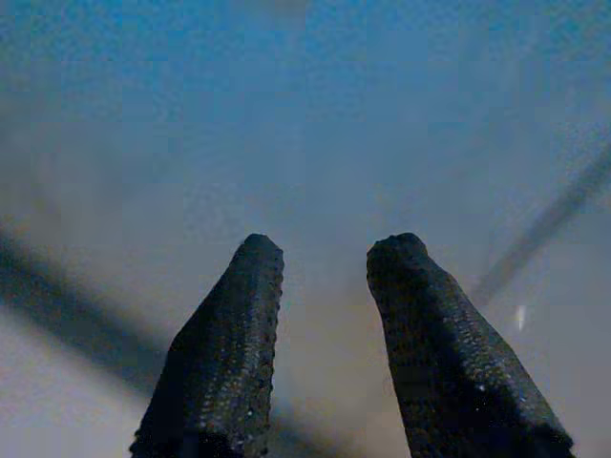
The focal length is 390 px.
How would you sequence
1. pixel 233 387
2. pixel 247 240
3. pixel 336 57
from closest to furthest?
pixel 233 387, pixel 247 240, pixel 336 57

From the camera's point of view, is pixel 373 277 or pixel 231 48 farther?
pixel 231 48

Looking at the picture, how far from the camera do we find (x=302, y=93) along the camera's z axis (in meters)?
0.269

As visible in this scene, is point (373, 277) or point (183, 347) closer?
point (183, 347)

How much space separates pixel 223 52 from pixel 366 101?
0.365ft

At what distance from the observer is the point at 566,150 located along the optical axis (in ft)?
0.702

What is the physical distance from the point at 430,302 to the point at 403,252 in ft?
0.066

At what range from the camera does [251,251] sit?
91 millimetres

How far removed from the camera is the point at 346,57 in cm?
24.0

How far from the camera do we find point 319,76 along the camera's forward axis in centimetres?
25.5

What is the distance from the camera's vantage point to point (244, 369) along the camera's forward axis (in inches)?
2.41

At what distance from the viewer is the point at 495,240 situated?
26.6 centimetres

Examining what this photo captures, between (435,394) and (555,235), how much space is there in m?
0.229

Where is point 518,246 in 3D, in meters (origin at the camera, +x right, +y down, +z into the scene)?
(0.147, 0.016, 0.261)

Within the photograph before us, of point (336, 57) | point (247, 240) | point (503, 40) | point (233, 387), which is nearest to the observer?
point (233, 387)

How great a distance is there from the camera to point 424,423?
0.068 meters

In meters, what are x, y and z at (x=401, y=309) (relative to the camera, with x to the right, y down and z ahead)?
(0.020, 0.018, 0.080)

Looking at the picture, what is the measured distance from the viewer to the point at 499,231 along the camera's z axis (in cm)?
26.1

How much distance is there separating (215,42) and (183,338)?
10.28 inches

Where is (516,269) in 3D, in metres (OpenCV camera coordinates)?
(0.152, 0.034, 0.273)

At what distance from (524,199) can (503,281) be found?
0.072 m

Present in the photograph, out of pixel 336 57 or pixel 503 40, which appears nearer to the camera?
pixel 503 40
